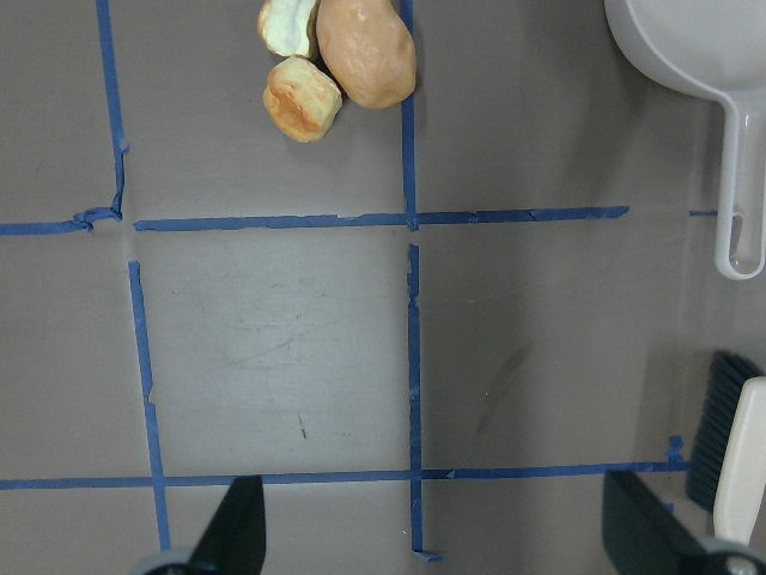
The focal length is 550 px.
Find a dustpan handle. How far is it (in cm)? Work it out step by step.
Pixel: (743, 164)
Edge pixels: (739, 278), (744, 100)
Size in pixels = sqrt((744 - 739)^2 + (278 - 100)^2) = 178 px
Physical size ≈ 13.0 cm
Distance = focal length * physical size / size in pixels = 550 * 13.0 / 178 = 40.2 cm
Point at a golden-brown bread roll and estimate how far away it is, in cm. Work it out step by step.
Pixel: (302, 96)
Edge pixels: (268, 74), (331, 124)
Size in pixels = sqrt((331 - 268)^2 + (124 - 74)^2) = 80 px
Physical size ≈ 5.7 cm
Distance = focal length * physical size / size in pixels = 550 * 5.7 / 80 = 39.2 cm
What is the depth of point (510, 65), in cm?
44.6
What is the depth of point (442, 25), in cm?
43.9
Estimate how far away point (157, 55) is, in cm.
44.1
